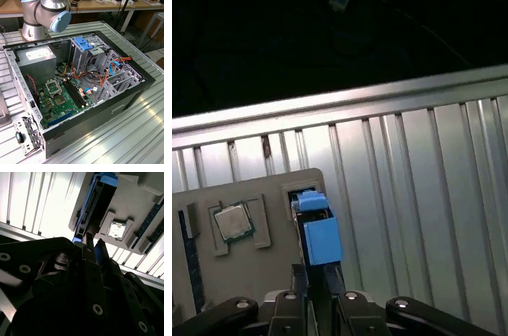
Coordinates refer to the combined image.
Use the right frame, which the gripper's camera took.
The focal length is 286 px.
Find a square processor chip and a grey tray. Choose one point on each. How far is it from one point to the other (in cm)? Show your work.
Square processor chip: pixel (233, 223), depth ≈ 30.8 cm
Grey tray: pixel (249, 196), depth ≈ 31.7 cm
Difference in the image plane ≈ 3.3 cm
Depth difference = 31.7 - 30.8 = 0.9 cm
Total distance = √(difference in the image plane² + depth difference²) = √(3.3² + 0.9²) = 3.4 cm
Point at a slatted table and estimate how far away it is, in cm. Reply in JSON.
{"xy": [416, 191], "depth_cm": 33.3}
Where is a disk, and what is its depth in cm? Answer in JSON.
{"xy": [322, 234], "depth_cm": 17.1}
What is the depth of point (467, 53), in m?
1.13
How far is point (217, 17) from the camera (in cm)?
110.9
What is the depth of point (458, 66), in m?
1.14
